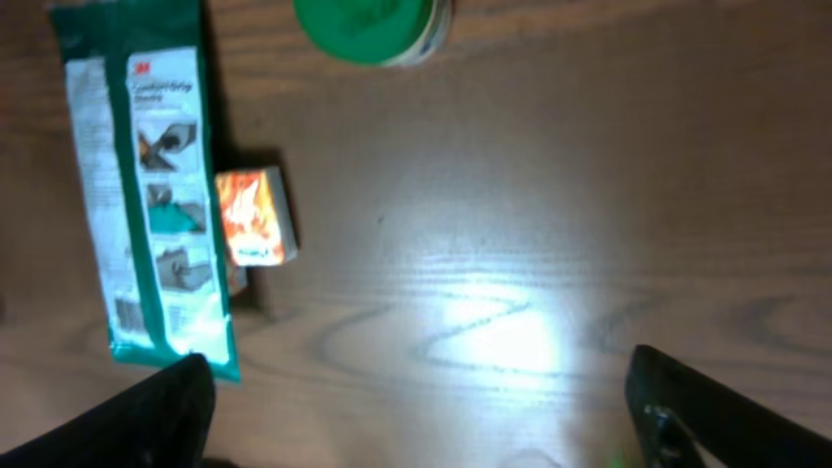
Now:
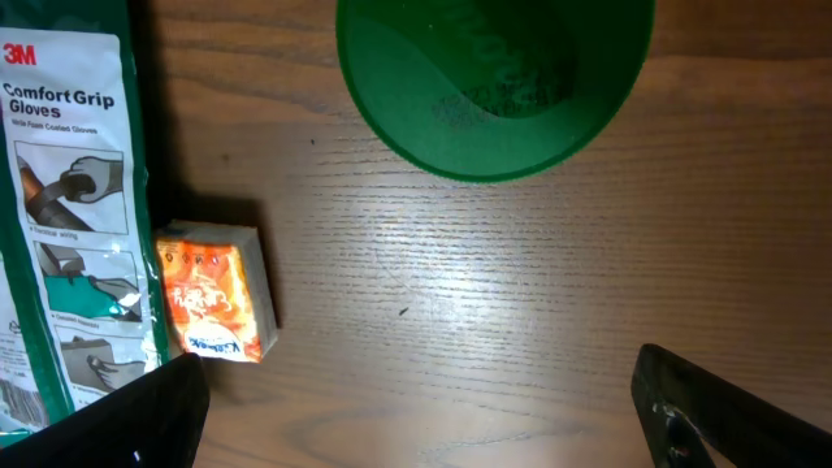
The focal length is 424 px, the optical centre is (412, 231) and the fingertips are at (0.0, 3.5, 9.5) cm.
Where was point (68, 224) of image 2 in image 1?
[163, 168]
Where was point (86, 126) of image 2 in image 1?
[175, 105]
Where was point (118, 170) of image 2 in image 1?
[193, 129]
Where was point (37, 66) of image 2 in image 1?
[150, 73]
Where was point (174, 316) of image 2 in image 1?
[227, 232]
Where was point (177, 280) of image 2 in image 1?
[228, 202]
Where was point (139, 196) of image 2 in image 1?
[205, 145]
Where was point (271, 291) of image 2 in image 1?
[291, 217]
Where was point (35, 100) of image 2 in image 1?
[148, 93]
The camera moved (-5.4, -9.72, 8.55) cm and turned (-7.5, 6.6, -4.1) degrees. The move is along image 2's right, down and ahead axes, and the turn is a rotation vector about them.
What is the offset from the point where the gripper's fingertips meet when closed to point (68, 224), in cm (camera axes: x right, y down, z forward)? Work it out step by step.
In image 1: (163, 168)
Lens distortion: small
Without the rotation = (163, 168) rotated by (7.5, -6.6, 4.1) degrees = (90, 80)
Shift in y = 80 - 224 = -144 px
Pixels from centre = 80 - 231 = -151 px
Depth = (focal length × move down - pixels from centre × move ahead) / shift = (424 × (-9.72) - (-151) × 8.55) / (-144) = (-4121.28 - (-1291.05)) / (-144) = -2830.23 / (-144) = 19.7 cm
Right of the camera ≈ -16.2 cm
Down from the camera ≈ -0.4 cm
From the fingertips = (right, down, depth) - fingertips = (-16.2, -0.4, 19.7) - (0.0, 3.5, 9.5) = (-16.2, -3.9, 10.2) cm
Between the fingers? no
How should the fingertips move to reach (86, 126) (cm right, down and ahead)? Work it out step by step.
In image 1: (175, 105)
Lens distortion: small
Without the rotation = (175, 105) rotated by (7.5, -6.6, 4.1) degrees = (104, 8)
Shift in y = 8 - 126 = -118 px
Pixels from centre = 8 - 231 = -223 px
Depth = (focal length × move down - pixels from centre × move ahead) / shift = (424 × (-9.72) - (-223) × 8.55) / (-118) = (-4121.28 - (-1906.65)) / (-118) = -2214.63 / (-118) = 18.8 cm
Right of the camera ≈ -14.7 cm
Down from the camera ≈ -4.7 cm
From the fingertips = (right, down, depth) - fingertips = (-14.7, -4.7, 18.8) - (0.0, 3.5, 9.5) = (-14.7, -8.2, 9.3) cm
Between the fingers? no
